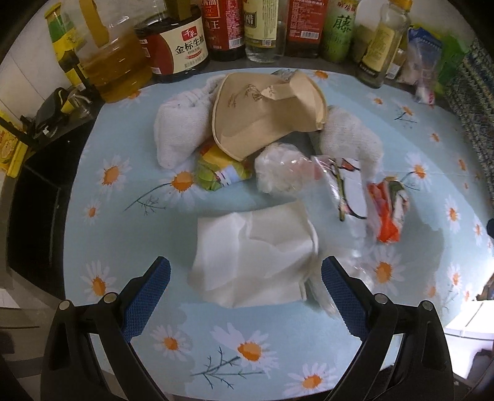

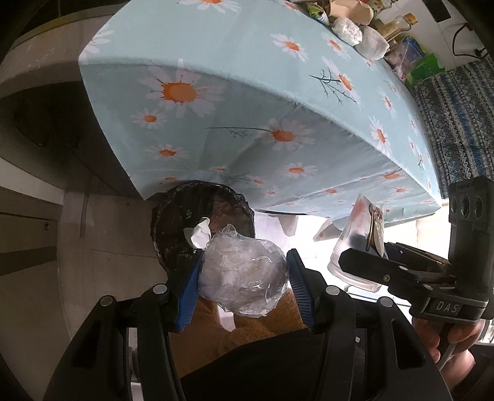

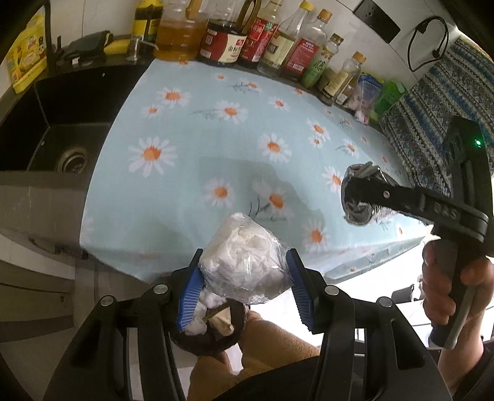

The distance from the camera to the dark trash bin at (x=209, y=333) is 48.9 centimeters.
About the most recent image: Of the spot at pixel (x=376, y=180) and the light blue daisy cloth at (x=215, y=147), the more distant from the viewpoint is the light blue daisy cloth at (x=215, y=147).
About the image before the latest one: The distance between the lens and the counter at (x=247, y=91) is 11.7 centimeters.
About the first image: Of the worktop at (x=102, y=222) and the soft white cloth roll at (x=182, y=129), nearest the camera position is the soft white cloth roll.
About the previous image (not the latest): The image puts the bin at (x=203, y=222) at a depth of 46.6 centimeters.
